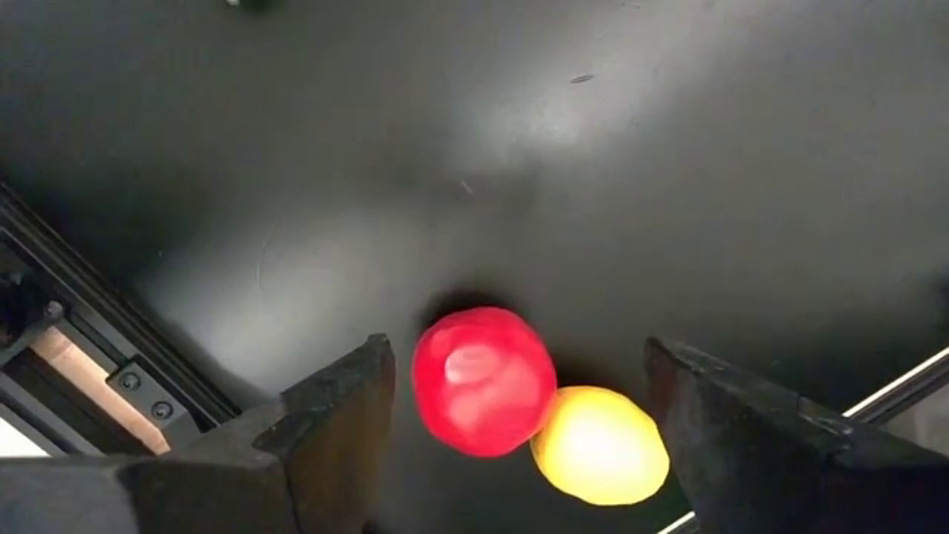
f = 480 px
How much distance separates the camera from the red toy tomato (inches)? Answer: 8.3
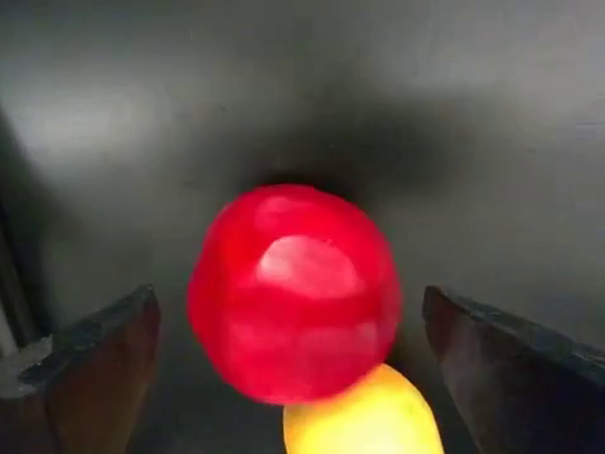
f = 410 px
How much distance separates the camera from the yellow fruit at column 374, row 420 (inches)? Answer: 5.5
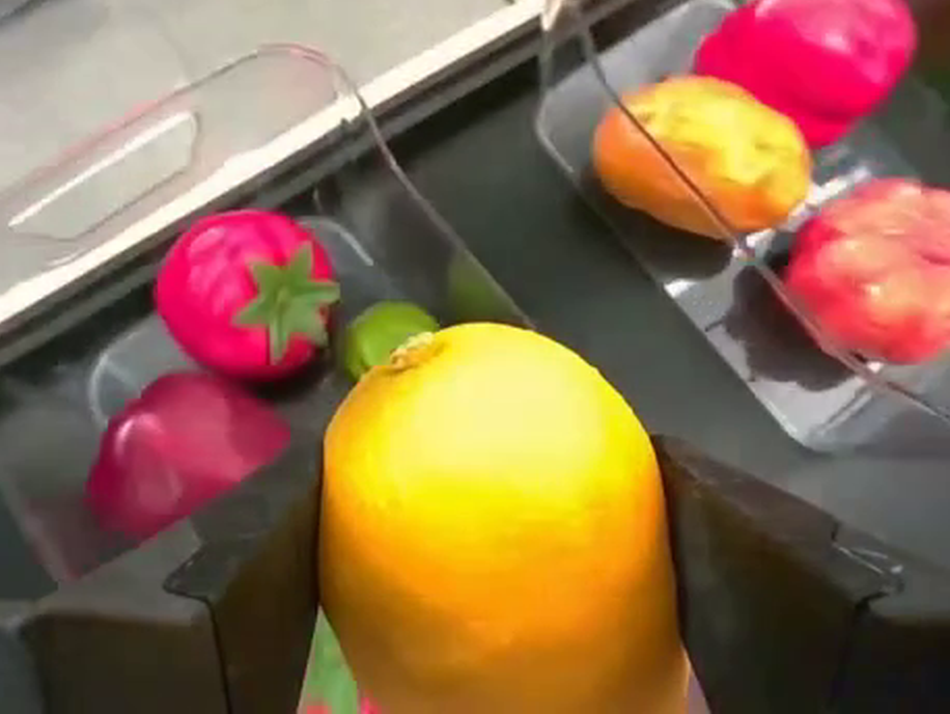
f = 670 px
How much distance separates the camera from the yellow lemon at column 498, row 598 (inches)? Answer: 3.3
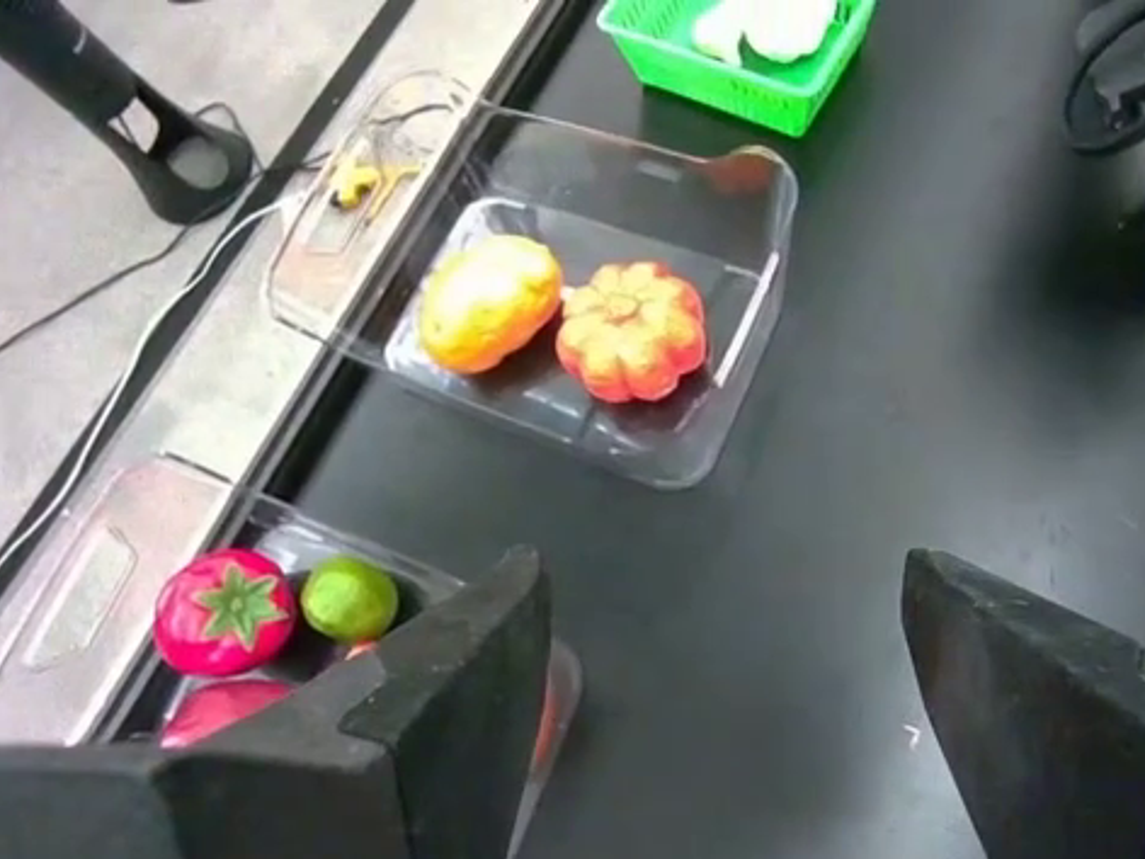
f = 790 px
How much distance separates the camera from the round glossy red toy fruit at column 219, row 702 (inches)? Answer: 15.6
